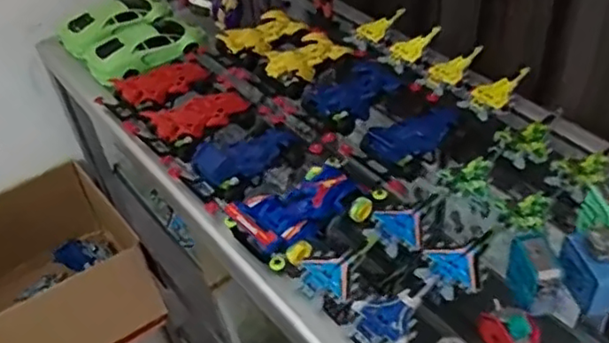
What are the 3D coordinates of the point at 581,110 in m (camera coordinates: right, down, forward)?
(0.422, -0.091, 0.980)

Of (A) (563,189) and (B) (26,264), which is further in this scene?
(B) (26,264)

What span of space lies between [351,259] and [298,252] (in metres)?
0.049

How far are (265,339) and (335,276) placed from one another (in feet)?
3.869

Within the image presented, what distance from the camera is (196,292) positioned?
4.718 feet

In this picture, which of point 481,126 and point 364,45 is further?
point 364,45

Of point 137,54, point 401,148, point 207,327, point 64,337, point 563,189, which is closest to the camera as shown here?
point 563,189

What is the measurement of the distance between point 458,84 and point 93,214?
770 millimetres

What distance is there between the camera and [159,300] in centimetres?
102.0

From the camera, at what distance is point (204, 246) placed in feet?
3.413

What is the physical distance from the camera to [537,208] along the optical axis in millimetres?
589

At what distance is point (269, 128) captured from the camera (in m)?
0.740

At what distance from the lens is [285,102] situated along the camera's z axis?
78.1cm

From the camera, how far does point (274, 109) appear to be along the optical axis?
0.759 metres

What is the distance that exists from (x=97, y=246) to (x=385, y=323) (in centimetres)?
84.2

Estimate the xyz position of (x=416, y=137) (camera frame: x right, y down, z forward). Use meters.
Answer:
(0.119, -0.034, 0.683)

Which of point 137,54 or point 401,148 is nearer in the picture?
point 401,148

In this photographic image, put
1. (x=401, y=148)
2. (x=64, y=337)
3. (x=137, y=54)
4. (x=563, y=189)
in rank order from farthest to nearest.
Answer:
(x=64, y=337), (x=137, y=54), (x=401, y=148), (x=563, y=189)

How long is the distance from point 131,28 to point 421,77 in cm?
40.7

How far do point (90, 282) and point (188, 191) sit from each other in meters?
0.353

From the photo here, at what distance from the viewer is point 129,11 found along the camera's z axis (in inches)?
36.81

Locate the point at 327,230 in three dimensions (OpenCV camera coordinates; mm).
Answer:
(22, 58, 612)

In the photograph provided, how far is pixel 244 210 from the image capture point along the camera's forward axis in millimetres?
606
